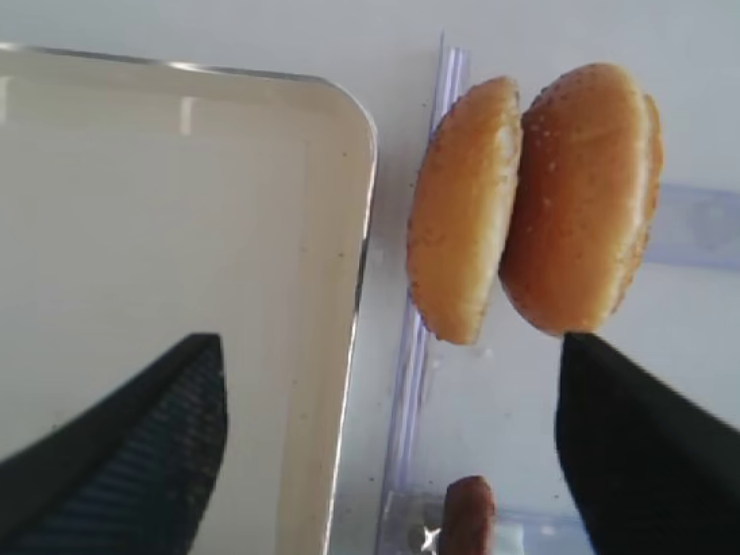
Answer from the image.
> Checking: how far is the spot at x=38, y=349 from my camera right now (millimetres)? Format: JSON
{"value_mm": 305}
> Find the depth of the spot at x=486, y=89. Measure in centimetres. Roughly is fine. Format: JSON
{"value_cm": 21}
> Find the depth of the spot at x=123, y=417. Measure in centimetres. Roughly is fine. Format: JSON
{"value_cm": 9}
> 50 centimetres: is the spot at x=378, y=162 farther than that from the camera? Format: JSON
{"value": false}
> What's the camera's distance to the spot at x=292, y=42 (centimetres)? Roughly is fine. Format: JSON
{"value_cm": 28}
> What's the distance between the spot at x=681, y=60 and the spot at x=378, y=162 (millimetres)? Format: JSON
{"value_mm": 133}
